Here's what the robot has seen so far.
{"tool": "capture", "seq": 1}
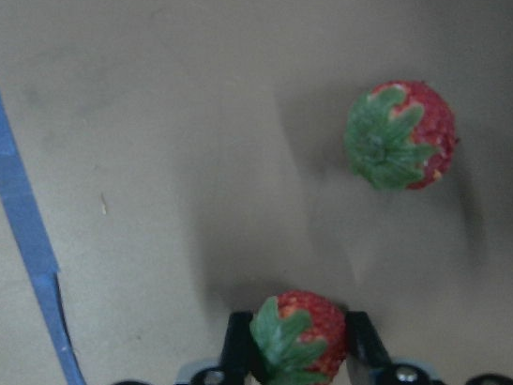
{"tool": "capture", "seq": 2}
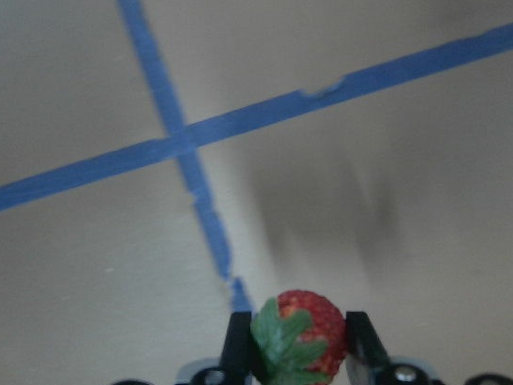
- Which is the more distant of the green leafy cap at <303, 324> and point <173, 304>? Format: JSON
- {"answer": "point <173, 304>"}
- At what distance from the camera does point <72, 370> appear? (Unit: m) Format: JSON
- {"answer_m": 0.208}
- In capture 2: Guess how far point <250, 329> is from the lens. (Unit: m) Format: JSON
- {"answer_m": 0.141}
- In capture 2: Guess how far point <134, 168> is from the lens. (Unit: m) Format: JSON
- {"answer_m": 0.185}
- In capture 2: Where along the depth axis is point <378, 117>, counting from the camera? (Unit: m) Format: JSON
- {"answer_m": 0.176}
